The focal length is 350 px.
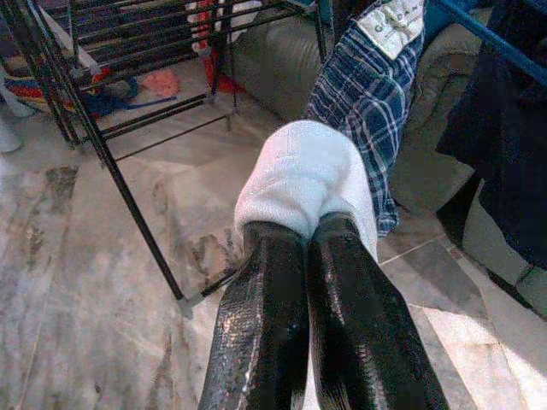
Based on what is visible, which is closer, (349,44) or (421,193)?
(349,44)

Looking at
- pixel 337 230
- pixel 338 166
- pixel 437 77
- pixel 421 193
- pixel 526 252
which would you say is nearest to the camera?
pixel 337 230

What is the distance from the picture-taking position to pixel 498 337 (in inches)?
30.05

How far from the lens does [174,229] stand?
945 mm

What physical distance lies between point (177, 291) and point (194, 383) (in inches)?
7.32

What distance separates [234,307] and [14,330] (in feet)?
3.102

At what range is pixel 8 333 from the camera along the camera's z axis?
2.495 feet

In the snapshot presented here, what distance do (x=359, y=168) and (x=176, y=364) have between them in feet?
2.403

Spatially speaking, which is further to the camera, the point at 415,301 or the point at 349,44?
the point at 415,301

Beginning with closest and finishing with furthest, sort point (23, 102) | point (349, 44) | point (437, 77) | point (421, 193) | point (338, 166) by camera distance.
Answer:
point (338, 166), point (349, 44), point (437, 77), point (421, 193), point (23, 102)

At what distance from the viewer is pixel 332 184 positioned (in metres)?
0.095

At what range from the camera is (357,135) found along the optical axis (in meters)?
0.277

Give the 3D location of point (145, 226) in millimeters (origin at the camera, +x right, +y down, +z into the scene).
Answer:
(-255, 42, 671)

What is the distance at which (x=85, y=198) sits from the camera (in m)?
1.020

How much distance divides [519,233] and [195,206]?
77.1 cm

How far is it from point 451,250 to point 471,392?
1.127 ft

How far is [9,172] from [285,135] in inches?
51.07

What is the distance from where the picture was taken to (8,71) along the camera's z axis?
1.165 meters

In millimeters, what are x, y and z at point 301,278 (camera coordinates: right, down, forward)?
(5, 14, 66)

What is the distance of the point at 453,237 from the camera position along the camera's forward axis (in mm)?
934

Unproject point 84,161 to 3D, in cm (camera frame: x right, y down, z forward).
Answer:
(-63.1, -14.2, 112.7)

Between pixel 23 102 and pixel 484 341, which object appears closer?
pixel 484 341

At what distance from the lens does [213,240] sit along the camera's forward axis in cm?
92.2
